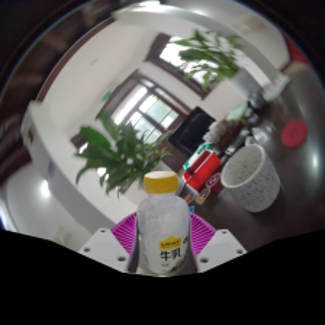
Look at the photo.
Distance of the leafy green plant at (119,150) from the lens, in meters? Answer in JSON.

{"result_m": 0.456}

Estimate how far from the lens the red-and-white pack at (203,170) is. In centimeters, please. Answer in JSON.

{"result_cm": 40.5}

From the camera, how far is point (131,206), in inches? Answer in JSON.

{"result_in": 53.9}

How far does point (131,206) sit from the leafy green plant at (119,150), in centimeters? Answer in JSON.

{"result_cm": 108.9}

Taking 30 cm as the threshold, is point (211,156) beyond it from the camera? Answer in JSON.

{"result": true}

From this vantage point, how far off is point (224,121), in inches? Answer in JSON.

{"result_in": 18.8}

